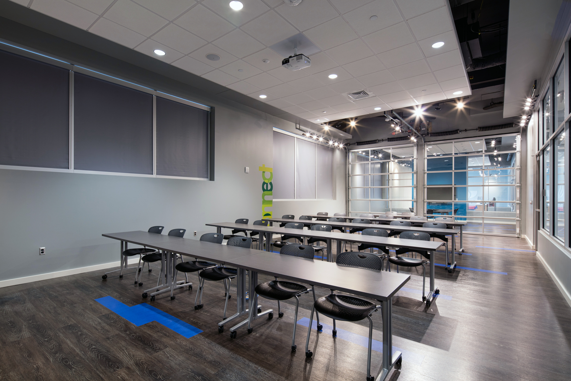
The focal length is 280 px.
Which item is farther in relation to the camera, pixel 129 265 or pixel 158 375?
pixel 129 265

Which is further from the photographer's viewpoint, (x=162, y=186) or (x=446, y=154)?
(x=446, y=154)

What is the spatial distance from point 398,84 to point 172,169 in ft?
17.9

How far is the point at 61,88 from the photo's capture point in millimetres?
4957

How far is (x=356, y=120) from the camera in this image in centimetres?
1163

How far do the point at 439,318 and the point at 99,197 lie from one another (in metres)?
5.99

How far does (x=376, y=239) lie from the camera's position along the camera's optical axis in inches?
175

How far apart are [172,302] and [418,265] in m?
3.58

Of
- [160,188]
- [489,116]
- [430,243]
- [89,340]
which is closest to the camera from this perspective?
[89,340]

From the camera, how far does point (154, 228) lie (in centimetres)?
536

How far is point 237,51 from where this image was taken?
451 cm

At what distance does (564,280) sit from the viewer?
12.9 ft

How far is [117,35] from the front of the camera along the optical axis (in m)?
4.04

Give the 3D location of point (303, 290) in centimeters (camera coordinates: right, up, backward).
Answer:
(18, -103, -284)

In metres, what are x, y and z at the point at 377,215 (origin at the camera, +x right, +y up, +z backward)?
(3.69, -1.02, -11.03)

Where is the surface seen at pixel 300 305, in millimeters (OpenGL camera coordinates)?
(197, -1506, -3627)

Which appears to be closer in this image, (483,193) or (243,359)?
(243,359)

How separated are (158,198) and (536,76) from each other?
27.4ft

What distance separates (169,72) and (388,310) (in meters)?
6.33

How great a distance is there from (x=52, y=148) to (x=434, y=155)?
12.0 metres

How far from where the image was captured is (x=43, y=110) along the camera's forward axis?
4742 mm

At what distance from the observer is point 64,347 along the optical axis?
2633 millimetres

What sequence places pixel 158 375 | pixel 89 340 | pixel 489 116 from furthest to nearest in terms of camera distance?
pixel 489 116
pixel 89 340
pixel 158 375
